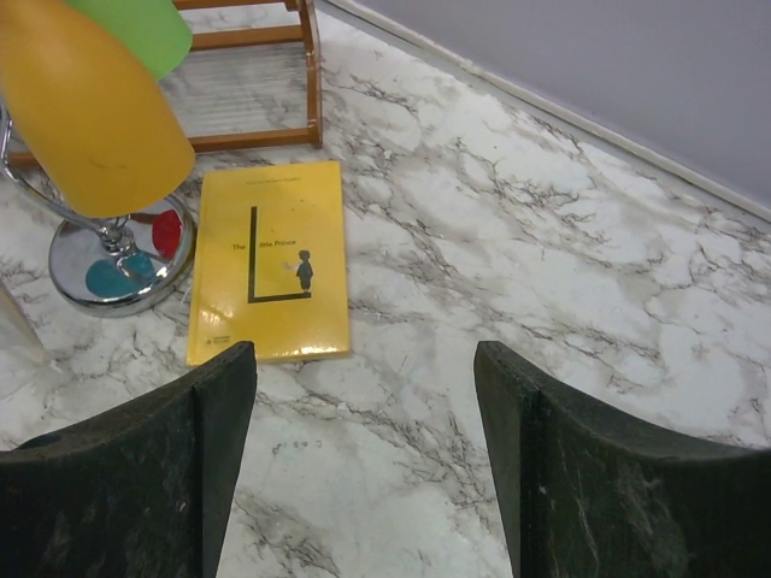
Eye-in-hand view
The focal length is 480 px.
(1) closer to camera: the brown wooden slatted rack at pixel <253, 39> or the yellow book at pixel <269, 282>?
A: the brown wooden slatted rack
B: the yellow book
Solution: B: the yellow book
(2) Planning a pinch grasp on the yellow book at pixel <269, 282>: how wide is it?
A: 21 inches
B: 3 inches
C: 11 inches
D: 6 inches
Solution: D: 6 inches
